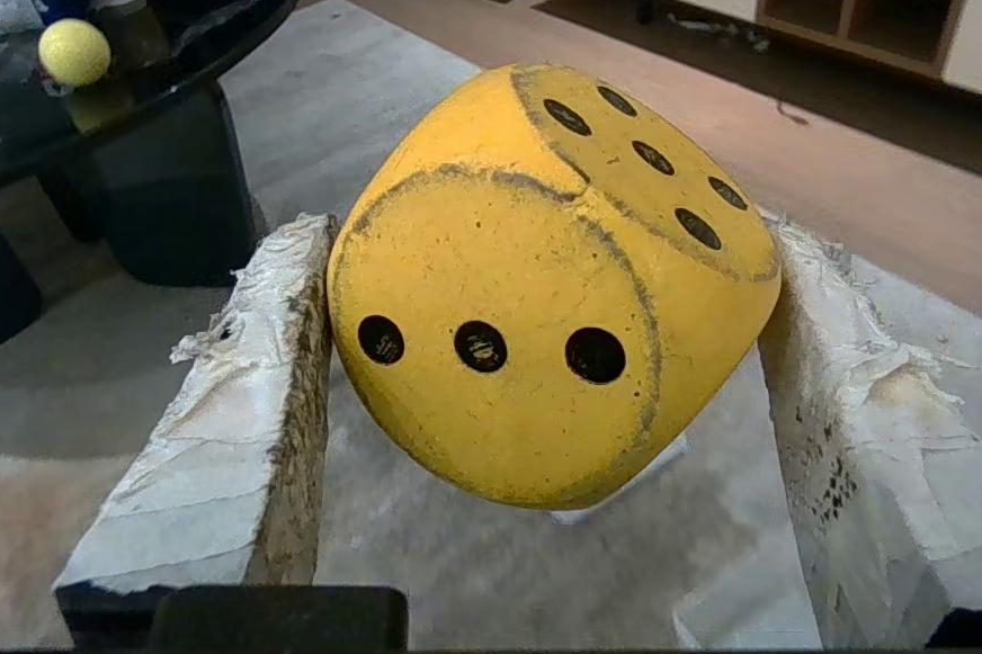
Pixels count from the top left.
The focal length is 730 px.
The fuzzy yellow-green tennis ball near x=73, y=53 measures 6.7cm across.
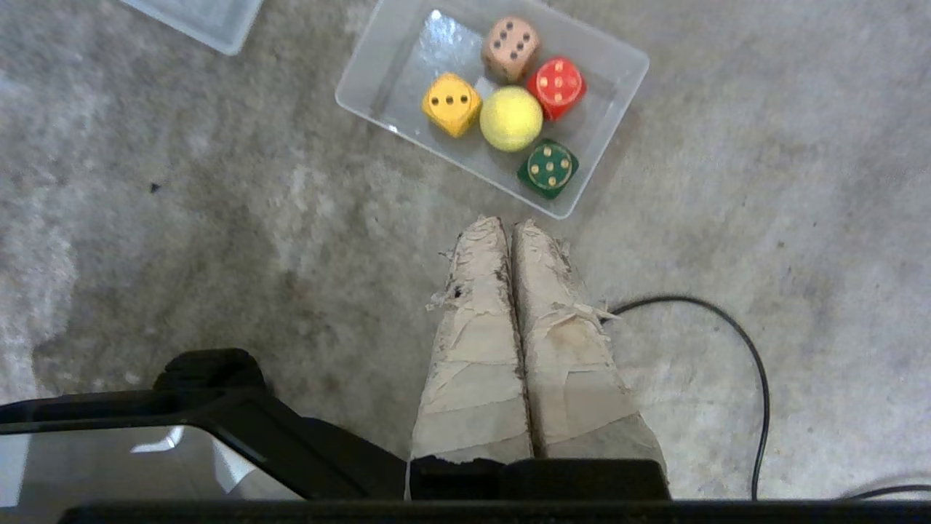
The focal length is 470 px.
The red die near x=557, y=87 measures 5.2cm across.
